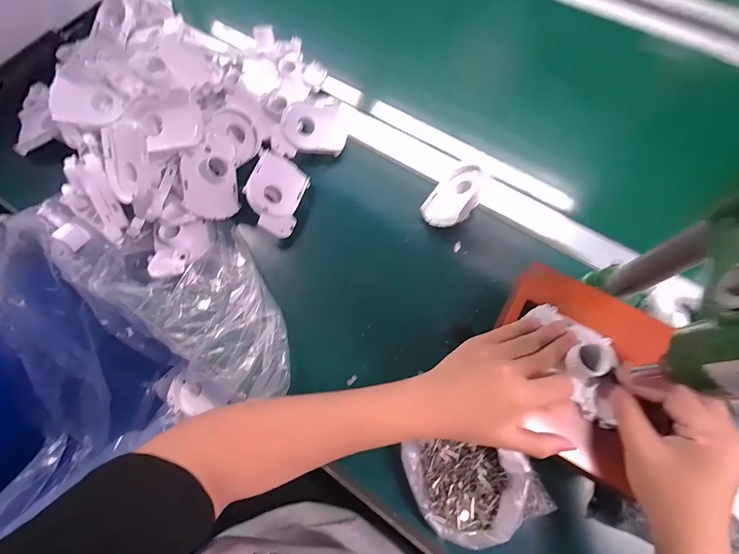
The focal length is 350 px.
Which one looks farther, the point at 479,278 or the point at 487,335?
the point at 479,278

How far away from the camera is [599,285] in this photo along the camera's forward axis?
1.155ft

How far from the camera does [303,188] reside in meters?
0.447

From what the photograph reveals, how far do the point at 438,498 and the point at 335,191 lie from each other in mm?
360

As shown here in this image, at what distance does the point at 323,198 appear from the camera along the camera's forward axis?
45.3 cm

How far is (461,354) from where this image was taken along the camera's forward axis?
29.1 cm

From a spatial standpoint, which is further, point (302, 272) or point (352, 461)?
point (302, 272)

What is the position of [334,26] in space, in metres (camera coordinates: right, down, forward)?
(-0.142, -1.020, 1.410)

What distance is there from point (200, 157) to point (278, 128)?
10.5cm

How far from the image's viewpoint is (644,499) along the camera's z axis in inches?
9.57

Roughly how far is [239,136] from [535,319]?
0.401m

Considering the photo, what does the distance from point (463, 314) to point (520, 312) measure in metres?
0.084

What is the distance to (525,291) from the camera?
0.328 metres

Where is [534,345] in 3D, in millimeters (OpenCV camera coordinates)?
(139, 58, 293)

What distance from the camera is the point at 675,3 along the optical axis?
543 mm

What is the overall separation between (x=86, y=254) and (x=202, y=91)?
244mm

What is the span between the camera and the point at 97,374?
64.1cm

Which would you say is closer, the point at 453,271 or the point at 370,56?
the point at 453,271

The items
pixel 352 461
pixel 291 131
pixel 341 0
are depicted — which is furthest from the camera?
pixel 341 0

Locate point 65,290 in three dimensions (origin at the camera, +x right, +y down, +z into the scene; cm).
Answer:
(-39.5, 1.8, 45.1)

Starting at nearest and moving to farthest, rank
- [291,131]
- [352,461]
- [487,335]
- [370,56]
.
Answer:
[487,335] < [352,461] < [291,131] < [370,56]

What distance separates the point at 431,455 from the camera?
12.61 inches

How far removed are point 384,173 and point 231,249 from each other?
0.220 meters
